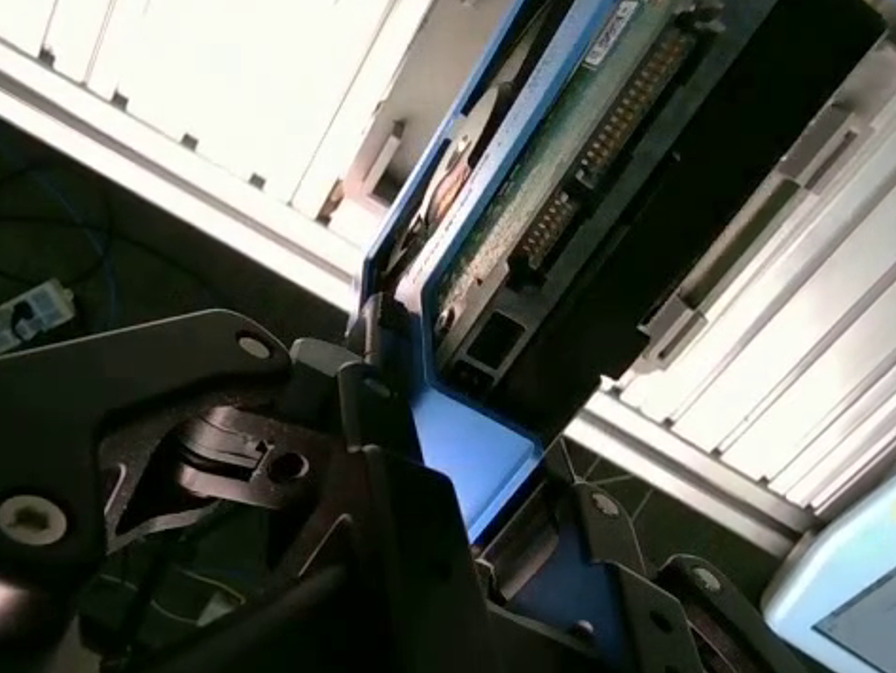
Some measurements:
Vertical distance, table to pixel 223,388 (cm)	32
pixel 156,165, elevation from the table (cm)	0
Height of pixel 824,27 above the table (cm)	29
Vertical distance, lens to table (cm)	41
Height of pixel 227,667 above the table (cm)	36
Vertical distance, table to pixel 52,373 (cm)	33
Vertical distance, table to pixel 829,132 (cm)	3
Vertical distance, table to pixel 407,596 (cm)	35
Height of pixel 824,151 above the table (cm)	3
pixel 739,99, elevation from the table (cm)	29
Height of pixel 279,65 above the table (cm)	0
